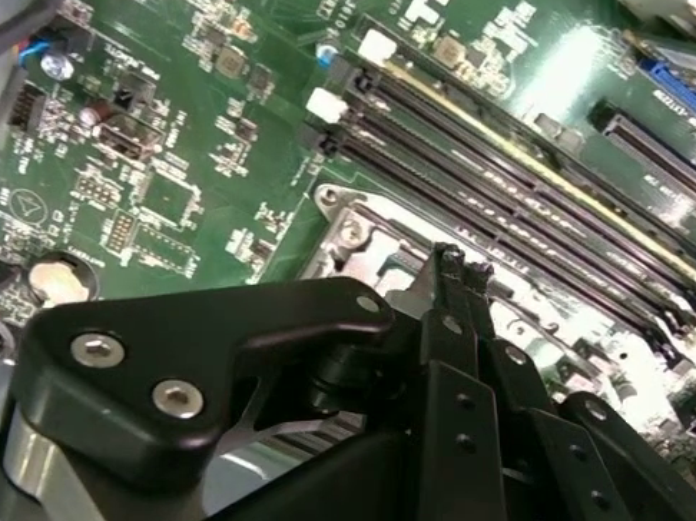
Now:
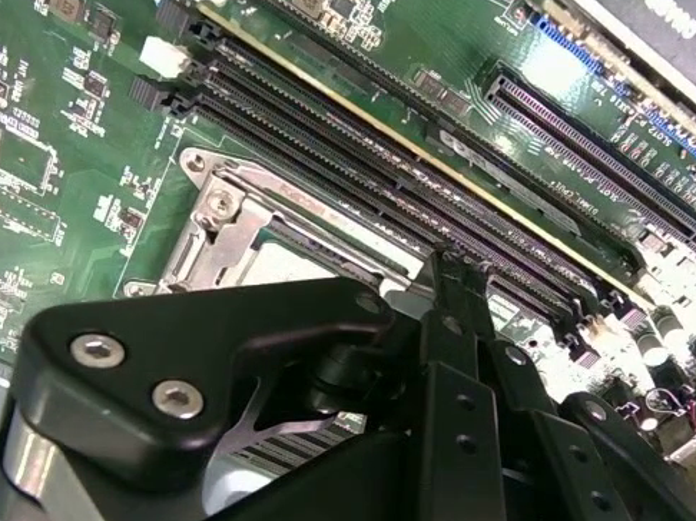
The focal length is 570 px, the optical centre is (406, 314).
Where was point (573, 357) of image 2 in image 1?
[670, 366]
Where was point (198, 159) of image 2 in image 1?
[330, 194]
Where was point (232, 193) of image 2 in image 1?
[362, 224]
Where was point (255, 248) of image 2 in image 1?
[380, 274]
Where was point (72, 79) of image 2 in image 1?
[224, 126]
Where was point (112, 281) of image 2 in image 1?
hidden
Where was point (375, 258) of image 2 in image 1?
hidden
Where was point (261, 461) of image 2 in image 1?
hidden
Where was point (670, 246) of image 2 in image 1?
out of view
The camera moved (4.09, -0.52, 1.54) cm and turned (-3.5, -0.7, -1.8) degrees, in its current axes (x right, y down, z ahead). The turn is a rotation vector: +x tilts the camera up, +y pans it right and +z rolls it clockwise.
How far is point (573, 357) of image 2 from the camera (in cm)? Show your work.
Match in image 1: (670, 366)
Lens distortion: small
With the camera's turn undone = (670, 366) rotated by (3.5, 0.7, 1.8) degrees = (676, 340)
Parallax in x = 676 − 573 = 103 px
Pixels from centre = 676 − 406 = 270 px
Depth = (focal length × move right − pixels from centre × move ahead) / parallax = (570 × 4.09 − 270 × 1.54) / 103 = (2331.3 − 415.8) / 103 = 1915.5 / 103 = 18.6 cm
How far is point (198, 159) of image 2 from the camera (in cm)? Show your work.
Match in image 1: (330, 194)
Lens distortion: small
With the camera's turn undone = (330, 194) rotated by (3.5, 0.7, 1.8) degrees = (340, 155)
Parallax in x = 340 − 198 = 142 px
Pixels from centre = 340 − 406 = -66 px
Depth = (focal length × move right − pixels from centre × move ahead) / parallax = (570 × 4.09 − (-66) × 1.54) / 142 = (2331.3 − (-101.64)) / 142 = 2432.94 / 142 = 17.1 cm
